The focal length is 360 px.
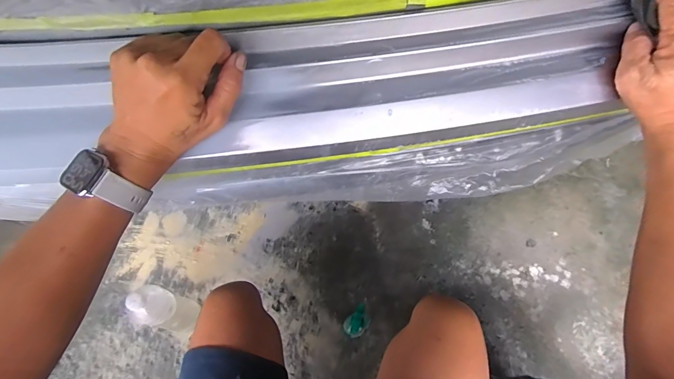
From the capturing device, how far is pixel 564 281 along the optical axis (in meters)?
0.919

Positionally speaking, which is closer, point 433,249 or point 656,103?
point 656,103

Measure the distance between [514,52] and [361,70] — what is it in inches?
6.35

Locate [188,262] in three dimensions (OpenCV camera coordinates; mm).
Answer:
(-388, 192, 941)

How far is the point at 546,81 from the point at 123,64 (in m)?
0.394

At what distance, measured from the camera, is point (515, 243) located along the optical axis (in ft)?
3.142

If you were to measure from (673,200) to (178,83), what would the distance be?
435mm

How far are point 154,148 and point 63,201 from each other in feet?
0.266

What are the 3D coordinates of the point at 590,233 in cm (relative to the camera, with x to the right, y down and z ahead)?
(67.6, 11.7, 96.3)

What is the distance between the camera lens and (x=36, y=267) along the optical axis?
270 mm

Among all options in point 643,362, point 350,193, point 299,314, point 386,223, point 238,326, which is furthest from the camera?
point 386,223

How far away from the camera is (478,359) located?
0.545 meters

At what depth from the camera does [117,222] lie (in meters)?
0.312

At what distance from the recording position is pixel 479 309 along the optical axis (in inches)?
35.16

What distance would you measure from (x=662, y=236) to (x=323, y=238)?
72.6 cm

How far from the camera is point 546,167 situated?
452 mm

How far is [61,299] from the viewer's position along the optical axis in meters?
0.288

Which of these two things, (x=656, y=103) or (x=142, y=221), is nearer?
(x=656, y=103)

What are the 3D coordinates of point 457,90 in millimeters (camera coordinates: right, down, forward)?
(120, -99, 359)

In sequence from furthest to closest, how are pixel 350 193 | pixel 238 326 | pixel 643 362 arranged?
1. pixel 238 326
2. pixel 350 193
3. pixel 643 362

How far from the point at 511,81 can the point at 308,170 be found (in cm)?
23.4

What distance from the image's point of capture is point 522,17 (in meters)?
0.354

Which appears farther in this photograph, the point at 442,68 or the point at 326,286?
the point at 326,286
